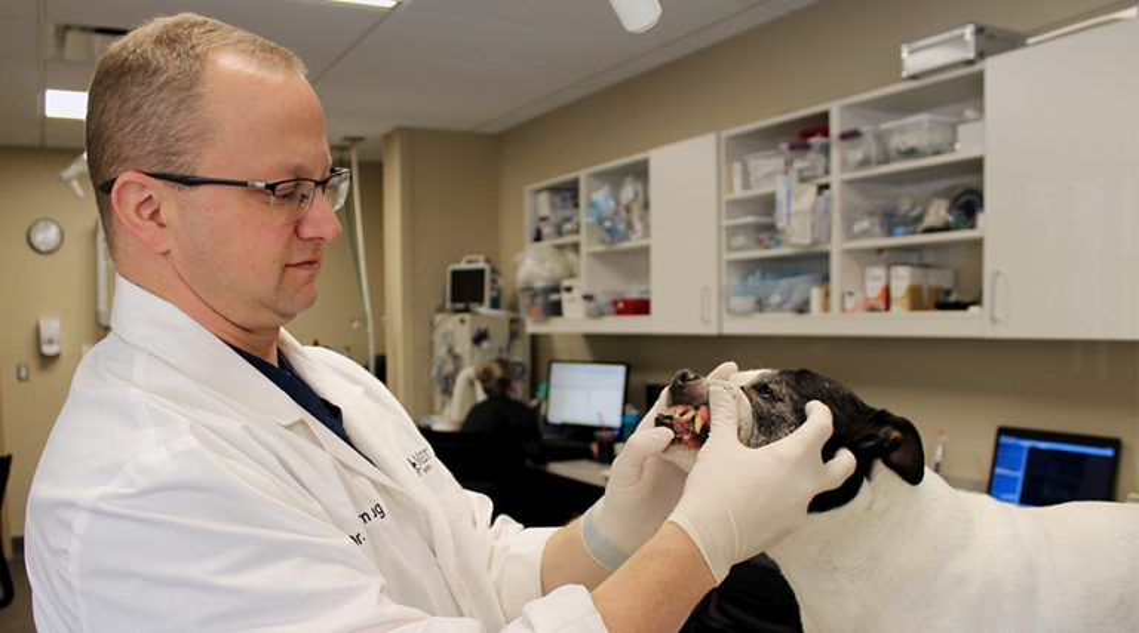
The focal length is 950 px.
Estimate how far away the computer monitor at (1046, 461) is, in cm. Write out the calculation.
Edges: (991, 462), (1118, 476)
Actual span ≈ 33.8 cm
Span in the image = √((1118 − 991)² + (476 − 462)²) = 128 px
Distance from the camera = focal length × actual span ÷ span in the image = 950 × 33.8 ÷ 128 = 250.9 cm
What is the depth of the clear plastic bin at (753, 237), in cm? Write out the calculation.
Edges: (726, 239), (777, 235)
Actual span ≈ 17.6 cm
Span in the image = √((777 − 726)² + (239 − 235)²) = 51 px
Distance from the camera = focal length × actual span ÷ span in the image = 950 × 17.6 ÷ 51 = 327.8 cm
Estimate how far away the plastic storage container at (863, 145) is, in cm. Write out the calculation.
Edges: (838, 152), (881, 143)
Actual span ≈ 12.8 cm
Span in the image = √((881 − 838)² + (152 − 143)²) = 44 px
Distance from the camera = focal length × actual span ÷ span in the image = 950 × 12.8 ÷ 44 = 276.4 cm
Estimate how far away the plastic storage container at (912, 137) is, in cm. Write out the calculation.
Edges: (880, 140), (957, 129)
Actual span ≈ 21.4 cm
Span in the image = √((957 − 880)² + (140 − 129)²) = 78 px
Distance from the camera = focal length × actual span ÷ span in the image = 950 × 21.4 ÷ 78 = 260.6 cm
